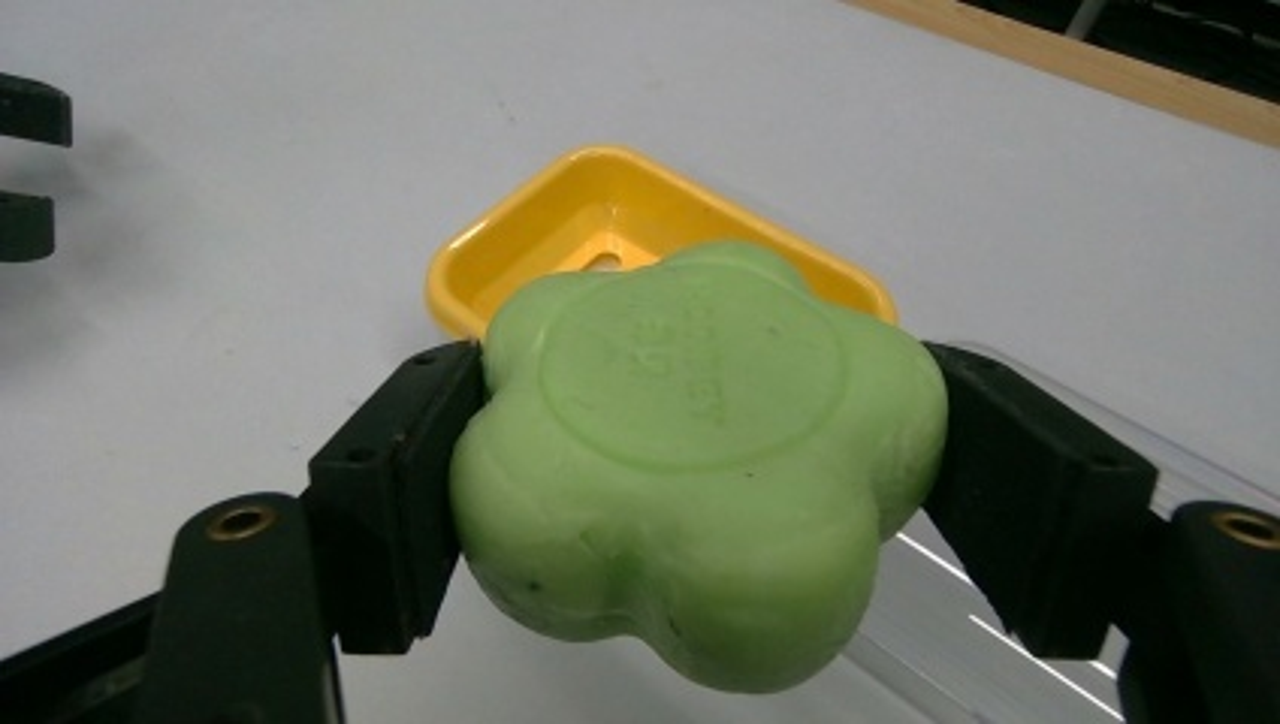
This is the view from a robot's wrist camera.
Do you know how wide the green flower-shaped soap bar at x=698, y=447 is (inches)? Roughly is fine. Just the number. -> 2
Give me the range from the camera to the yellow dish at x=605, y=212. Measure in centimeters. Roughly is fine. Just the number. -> 24
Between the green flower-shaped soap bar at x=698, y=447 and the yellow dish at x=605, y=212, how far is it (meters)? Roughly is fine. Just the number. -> 0.19
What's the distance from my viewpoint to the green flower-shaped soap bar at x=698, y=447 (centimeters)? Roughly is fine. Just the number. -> 7
